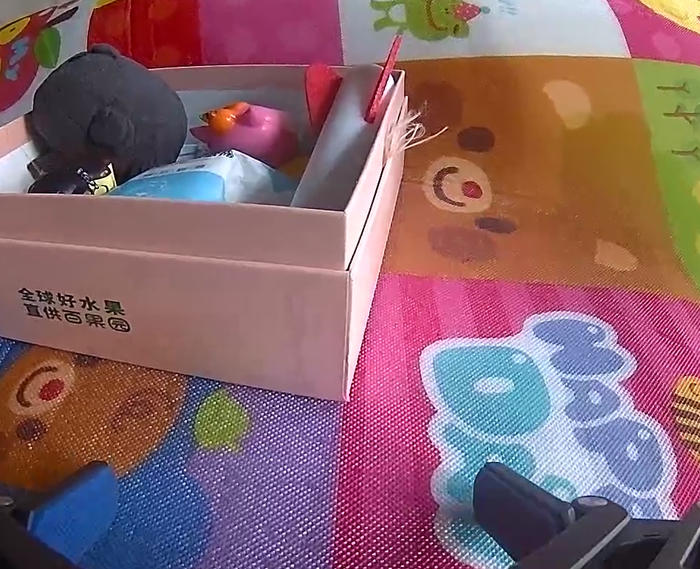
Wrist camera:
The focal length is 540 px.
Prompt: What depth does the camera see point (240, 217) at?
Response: 0.15 metres.

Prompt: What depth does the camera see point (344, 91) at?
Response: 0.26 metres.

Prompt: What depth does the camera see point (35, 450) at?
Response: 0.15 metres.

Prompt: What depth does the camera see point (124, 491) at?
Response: 0.14 metres.

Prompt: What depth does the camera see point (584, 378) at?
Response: 0.20 metres.

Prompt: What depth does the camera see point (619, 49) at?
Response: 0.32 metres.

